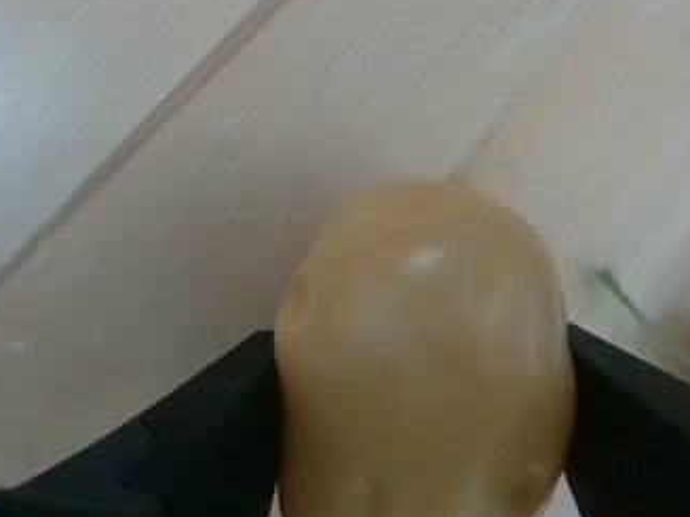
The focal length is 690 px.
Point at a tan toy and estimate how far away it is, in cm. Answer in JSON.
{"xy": [429, 391], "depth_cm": 8.6}
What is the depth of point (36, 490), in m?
0.060
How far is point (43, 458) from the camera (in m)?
0.105
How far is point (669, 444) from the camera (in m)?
0.072
